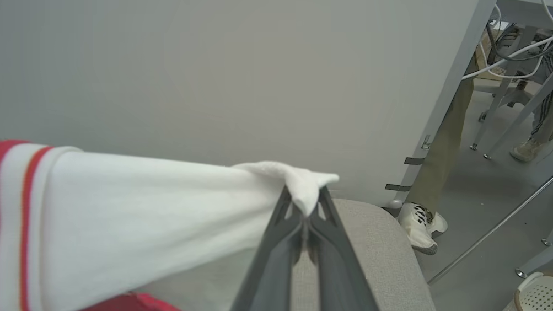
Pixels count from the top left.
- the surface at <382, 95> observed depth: 560 millimetres
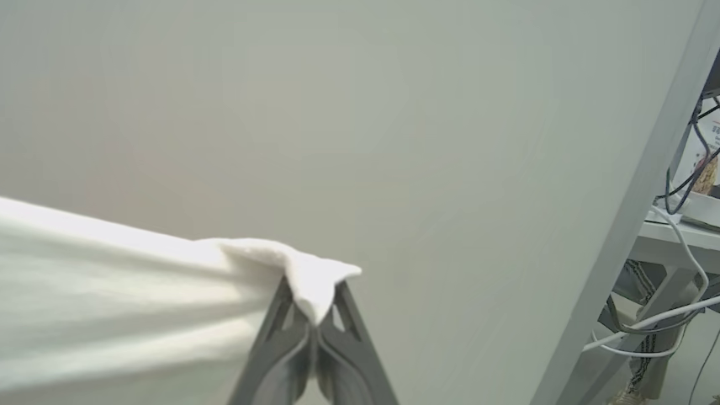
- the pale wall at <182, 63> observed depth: 314 millimetres
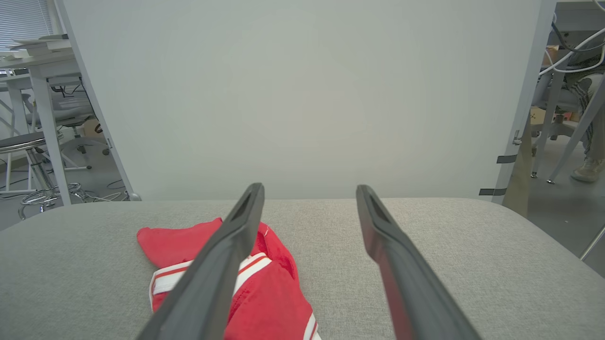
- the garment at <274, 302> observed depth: 188 millimetres
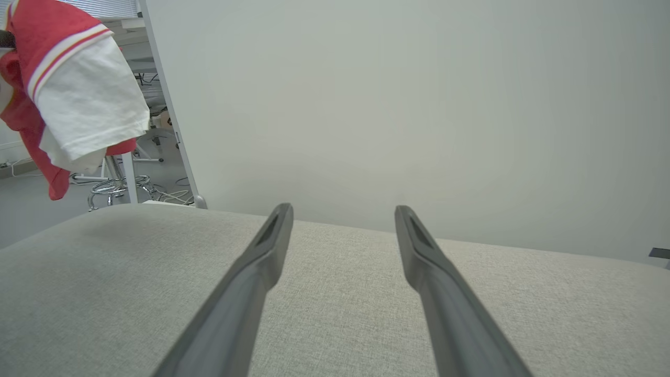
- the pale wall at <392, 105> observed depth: 506 millimetres
